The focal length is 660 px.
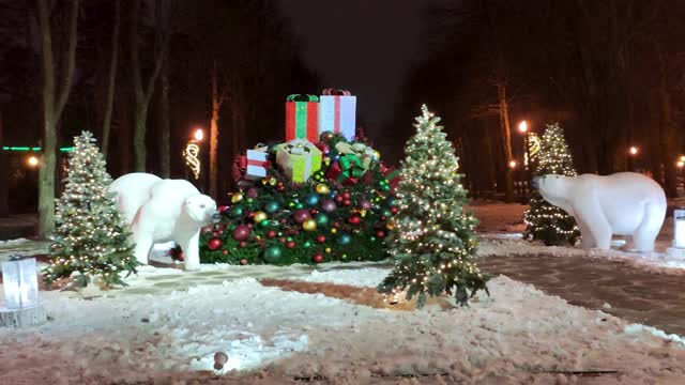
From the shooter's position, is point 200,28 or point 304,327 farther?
point 200,28

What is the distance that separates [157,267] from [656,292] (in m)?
8.17

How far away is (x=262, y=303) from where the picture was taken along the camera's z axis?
8.38 m

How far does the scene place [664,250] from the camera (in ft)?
43.6

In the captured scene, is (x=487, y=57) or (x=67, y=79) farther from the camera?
(x=487, y=57)

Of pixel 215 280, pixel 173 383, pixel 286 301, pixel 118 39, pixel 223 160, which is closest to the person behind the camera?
pixel 173 383

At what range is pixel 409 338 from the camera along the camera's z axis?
6461 millimetres

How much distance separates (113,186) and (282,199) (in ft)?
10.5

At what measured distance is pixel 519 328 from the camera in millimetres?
6793

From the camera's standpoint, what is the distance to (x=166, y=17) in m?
23.2

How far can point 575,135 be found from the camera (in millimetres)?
38500

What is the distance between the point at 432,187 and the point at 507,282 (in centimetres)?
254

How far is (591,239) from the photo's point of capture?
13.6m

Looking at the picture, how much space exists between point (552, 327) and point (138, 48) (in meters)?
19.4

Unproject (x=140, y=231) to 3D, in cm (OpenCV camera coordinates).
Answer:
(-341, 66, 1124)

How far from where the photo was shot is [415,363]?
5.60 meters

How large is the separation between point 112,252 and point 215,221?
2047mm

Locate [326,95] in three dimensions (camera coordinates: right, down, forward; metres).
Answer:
(-0.36, -2.24, 15.33)

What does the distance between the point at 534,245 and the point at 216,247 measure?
694 centimetres

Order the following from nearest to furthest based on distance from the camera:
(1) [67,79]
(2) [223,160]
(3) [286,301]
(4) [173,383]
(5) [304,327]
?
(4) [173,383] → (5) [304,327] → (3) [286,301] → (1) [67,79] → (2) [223,160]

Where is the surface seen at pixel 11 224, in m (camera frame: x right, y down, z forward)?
(-12.94, 1.23, 25.95)

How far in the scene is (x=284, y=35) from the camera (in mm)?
38156

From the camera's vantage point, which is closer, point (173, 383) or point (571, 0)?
point (173, 383)
